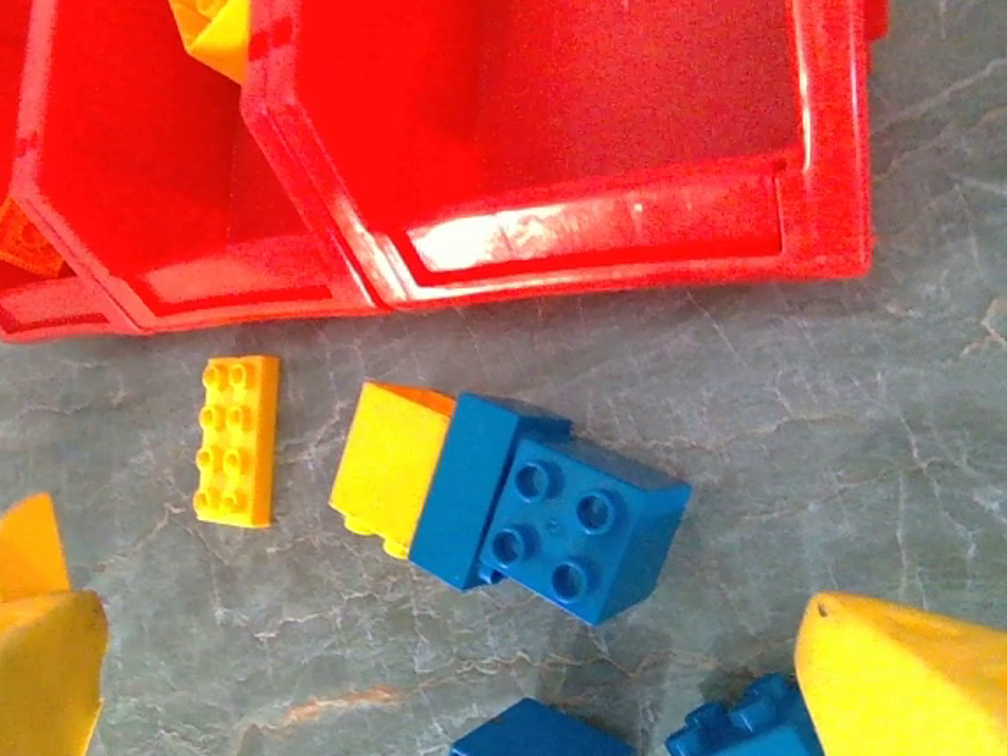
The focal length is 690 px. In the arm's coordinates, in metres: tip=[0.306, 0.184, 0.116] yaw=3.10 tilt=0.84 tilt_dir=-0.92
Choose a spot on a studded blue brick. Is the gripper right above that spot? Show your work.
Studded blue brick: at (533, 749)
Spot straight below the gripper: (635, 570)
Error right in the image ≈ -0.029 m
Error up in the image ≈ -0.044 m
Image right, in the arm's axes = (cos(yaw), sin(yaw)) = (cos(3.10), sin(3.10)) = (-0.999, 0.042)
Image up, in the arm's axes = (-sin(yaw), cos(yaw)) = (-0.042, -0.999)
Move = error right × image right + error up × image up = -0.029 × (-0.999, 0.042) + (-0.044) × (-0.042, -0.999) = (0.031, 0.043) m
Target = tip + move = (0.306, 0.184) + (0.031, 0.043) = (0.337, 0.227) m
Distance to move = √(0.031² + 0.043²) = 0.053 m
Lined up (within 0.02 m)? 0.053 ≥ 0.02, so no
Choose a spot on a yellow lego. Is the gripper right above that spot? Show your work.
Yellow lego: at (239, 415)
Spot straight below the gripper: (635, 570)
Error right in the image ≈ -0.156 m
Error up in the image ≈ 0.043 m
Image right, in the arm's axes = (cos(yaw), sin(yaw)) = (cos(3.10), sin(3.10)) = (-0.999, 0.042)
Image up, in the arm's axes = (-sin(yaw), cos(yaw)) = (-0.042, -0.999)
Move = error right × image right + error up × image up = -0.156 × (-0.999, 0.042) + 0.043 × (-0.042, -0.999) = (0.154, -0.050) m
Target = tip + move = (0.306, 0.184) + (0.154, -0.050) = (0.460, 0.134) m
Distance to move = √(0.154² + (-0.050)²) = 0.162 m
Lined up (within 0.02 m)? 0.162 ≥ 0.02, so no
